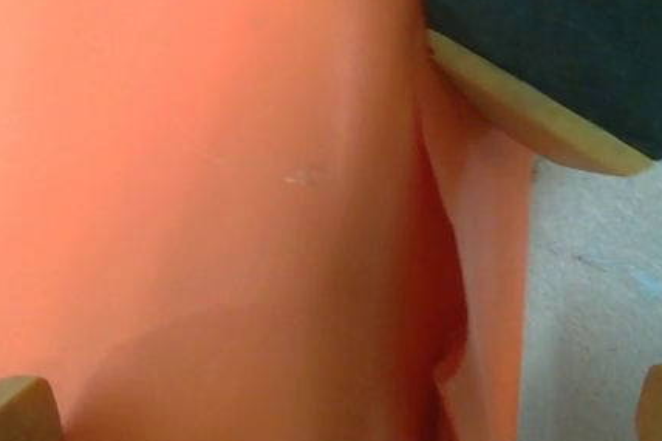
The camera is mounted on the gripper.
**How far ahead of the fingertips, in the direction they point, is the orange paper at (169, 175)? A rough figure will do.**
about 2 cm

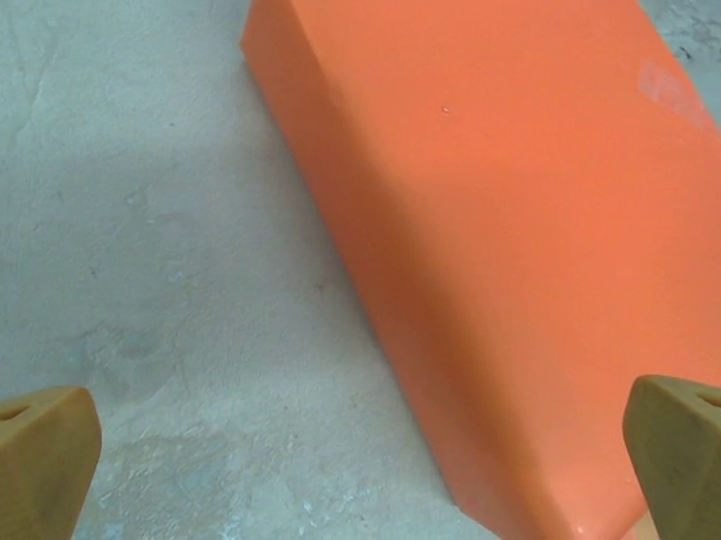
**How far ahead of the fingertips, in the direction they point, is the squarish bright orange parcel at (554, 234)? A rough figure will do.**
about 8 cm

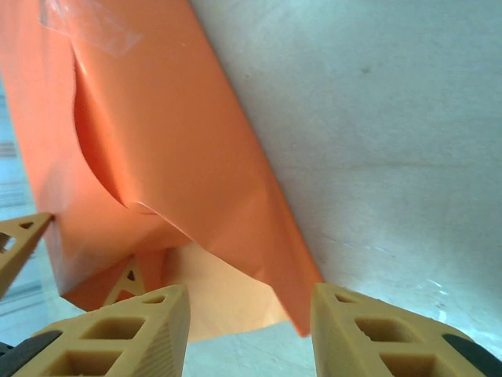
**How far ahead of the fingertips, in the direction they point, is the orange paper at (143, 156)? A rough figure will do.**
about 4 cm

